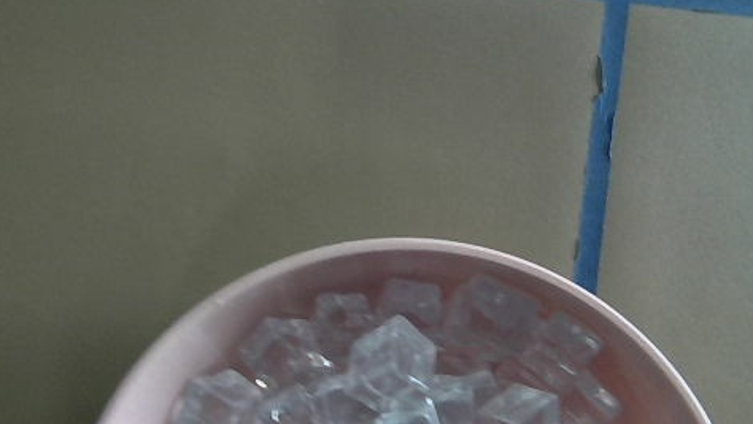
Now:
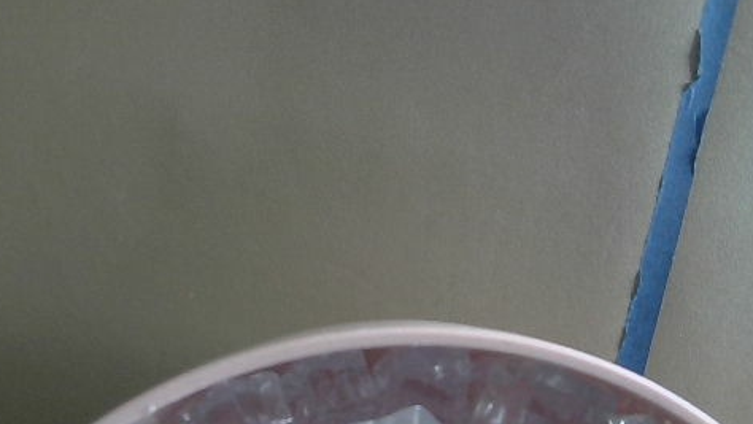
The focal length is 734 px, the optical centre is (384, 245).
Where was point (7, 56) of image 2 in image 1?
[104, 123]
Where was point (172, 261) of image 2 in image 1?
[227, 259]
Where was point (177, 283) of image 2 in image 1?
[232, 276]
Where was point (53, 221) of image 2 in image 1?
[141, 237]
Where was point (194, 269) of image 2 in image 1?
[244, 264]
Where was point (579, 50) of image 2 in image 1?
[511, 79]
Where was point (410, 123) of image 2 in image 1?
[393, 143]
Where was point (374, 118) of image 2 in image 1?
[366, 142]
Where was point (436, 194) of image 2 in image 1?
[417, 194]
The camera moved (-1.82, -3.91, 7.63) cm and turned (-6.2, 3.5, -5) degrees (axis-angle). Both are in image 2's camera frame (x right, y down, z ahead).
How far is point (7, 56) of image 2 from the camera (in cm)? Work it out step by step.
In image 1: (104, 123)
Lens distortion: small
With the camera's turn undone = (104, 123) rotated by (6.2, -3.5, 5) degrees = (59, 8)
Disparity in x = 59 - 7 = 52 px
Pixels from centre = 59 - 384 = -325 px
Depth = (focal length * move right - pixels from centre * move ahead) / disparity = (734 * (-1.82) - (-325) * 7.63) / 52 = (-1335.88 - (-2479.75)) / 52 = 1143.87 / 52 = 22.0 cm
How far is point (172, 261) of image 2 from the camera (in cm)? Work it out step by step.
In image 1: (227, 259)
Lens distortion: small
With the camera's turn undone = (227, 259) rotated by (6.2, -3.5, 5) degrees = (181, 163)
Disparity in y = 163 - 261 = -98 px
Pixels from centre = 163 - 245 = -82 px
Depth = (focal length * move down - pixels from centre * move ahead) / disparity = (734 * (-3.91) - (-82) * 7.63) / (-98) = (-2869.94 - (-625.66)) / (-98) = -2244.28 / (-98) = 22.9 cm
